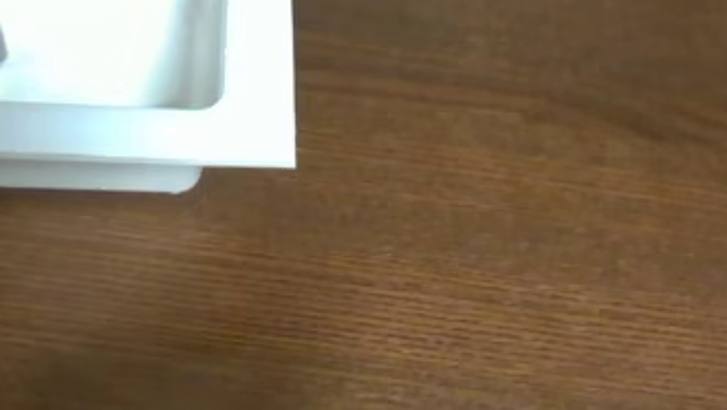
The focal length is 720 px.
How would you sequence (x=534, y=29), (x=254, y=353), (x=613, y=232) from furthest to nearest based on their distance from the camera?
1. (x=534, y=29)
2. (x=613, y=232)
3. (x=254, y=353)

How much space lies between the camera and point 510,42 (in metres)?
0.280

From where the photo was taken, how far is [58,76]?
237mm

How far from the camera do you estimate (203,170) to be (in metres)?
0.227

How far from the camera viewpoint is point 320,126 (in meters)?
0.244

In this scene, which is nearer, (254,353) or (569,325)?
(254,353)

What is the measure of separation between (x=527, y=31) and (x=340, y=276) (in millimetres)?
133

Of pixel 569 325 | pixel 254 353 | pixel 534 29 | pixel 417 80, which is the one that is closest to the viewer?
pixel 254 353

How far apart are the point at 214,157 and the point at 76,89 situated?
9.5cm

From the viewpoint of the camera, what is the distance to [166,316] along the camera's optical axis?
0.200m

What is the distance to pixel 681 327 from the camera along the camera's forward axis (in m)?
0.226

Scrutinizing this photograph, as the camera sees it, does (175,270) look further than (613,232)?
No

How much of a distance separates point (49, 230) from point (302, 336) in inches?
3.24

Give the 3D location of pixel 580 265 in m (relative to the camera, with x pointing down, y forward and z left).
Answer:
(0.019, 0.232, -0.068)

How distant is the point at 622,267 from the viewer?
0.234 m

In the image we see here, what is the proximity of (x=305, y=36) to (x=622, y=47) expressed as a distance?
125 mm

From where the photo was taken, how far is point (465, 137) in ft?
0.825

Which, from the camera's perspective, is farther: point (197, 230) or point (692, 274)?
point (692, 274)

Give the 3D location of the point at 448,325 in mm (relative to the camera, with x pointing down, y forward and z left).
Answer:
(36, 213, -25)

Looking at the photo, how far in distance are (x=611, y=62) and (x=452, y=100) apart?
0.070 meters

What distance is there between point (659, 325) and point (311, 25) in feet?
0.517

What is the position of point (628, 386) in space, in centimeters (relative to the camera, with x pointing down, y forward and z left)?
(5.3, 21.3, -7.7)

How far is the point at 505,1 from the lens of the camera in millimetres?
293
